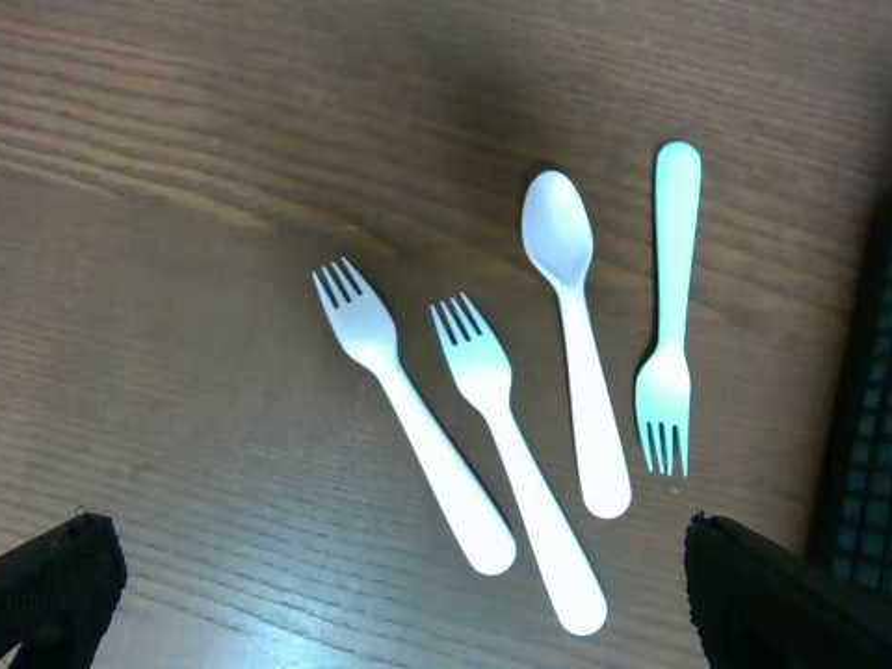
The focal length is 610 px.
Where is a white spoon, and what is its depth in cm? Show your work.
Location: (560, 242)
Edge pixels: (543, 174), (622, 514)
Span in pixels = sqrt((622 - 543)^2 + (514 - 174)^2) = 349 px
Physical span: about 16.2 cm
Depth = focal length * physical span / span in pixels = 610 * 16.2 / 349 = 28.3 cm
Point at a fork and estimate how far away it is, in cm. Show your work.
Location: (476, 359)
Edge pixels: (452, 297), (588, 635)
Span in pixels = sqrt((588 - 452)^2 + (635 - 297)^2) = 364 px
Physical span: about 16.3 cm
Depth = focal length * physical span / span in pixels = 610 * 16.3 / 364 = 27.3 cm
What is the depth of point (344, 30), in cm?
30.6
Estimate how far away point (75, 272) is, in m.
0.285
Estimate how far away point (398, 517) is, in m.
0.272
